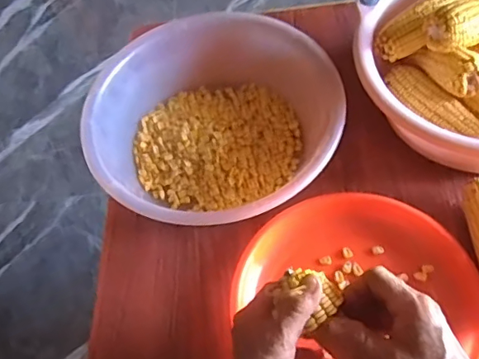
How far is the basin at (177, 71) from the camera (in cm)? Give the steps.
Edge pixels: (80, 116), (347, 115)
Real size ≈ 30.7 cm
Apparent size = √((347 − 80)² + (116 − 115)²) = 267 px
Focal length ≈ 500 px
Distance = focal length × real size / apparent size = 500 × 30.7 / 267 = 57.5 cm
